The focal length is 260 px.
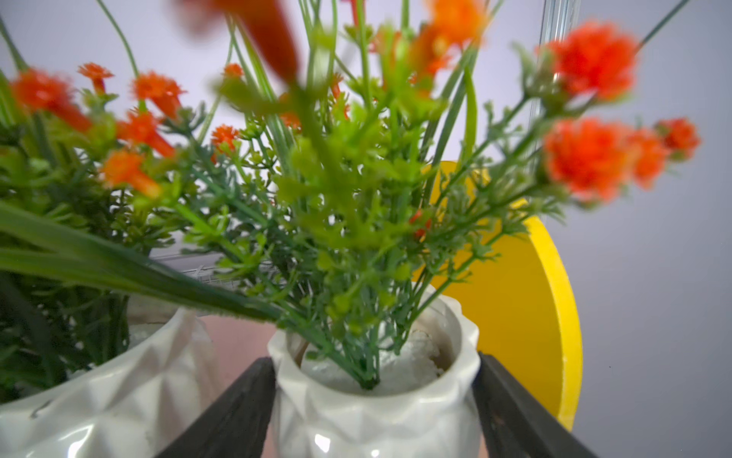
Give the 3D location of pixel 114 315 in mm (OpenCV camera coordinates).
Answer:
(-112, 37, 113)

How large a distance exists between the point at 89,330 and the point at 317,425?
0.105 meters

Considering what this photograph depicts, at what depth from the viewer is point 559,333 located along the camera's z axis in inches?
4.66

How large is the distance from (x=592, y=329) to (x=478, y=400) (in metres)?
0.548

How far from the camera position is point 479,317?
0.540 feet

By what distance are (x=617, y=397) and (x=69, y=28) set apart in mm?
962

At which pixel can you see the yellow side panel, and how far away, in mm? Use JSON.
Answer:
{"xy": [515, 297], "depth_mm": 139}

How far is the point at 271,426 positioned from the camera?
87 millimetres

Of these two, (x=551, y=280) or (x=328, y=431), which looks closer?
(x=328, y=431)

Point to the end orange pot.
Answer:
[376, 408]

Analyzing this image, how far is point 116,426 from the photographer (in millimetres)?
88

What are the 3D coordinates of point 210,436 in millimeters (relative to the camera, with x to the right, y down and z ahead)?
(-37, 46, 60)

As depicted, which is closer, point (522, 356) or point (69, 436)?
point (69, 436)

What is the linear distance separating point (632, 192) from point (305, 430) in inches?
22.87

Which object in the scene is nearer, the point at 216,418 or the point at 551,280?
the point at 216,418

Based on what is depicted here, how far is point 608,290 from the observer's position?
45.1 centimetres

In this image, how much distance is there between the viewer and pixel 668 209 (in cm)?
39.6

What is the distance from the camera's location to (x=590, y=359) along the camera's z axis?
476 millimetres

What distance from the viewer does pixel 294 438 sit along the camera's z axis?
7.7 cm
